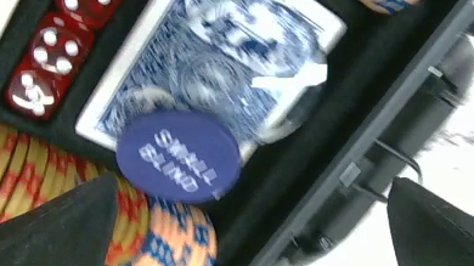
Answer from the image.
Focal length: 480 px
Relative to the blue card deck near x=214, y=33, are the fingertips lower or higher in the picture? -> The fingertips are lower in the picture.
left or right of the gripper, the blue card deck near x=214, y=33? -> Left, I think.
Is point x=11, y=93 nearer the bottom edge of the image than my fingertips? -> No.
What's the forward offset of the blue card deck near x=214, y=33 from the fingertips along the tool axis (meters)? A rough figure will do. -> Roughly 0.05 meters ahead of the tips.
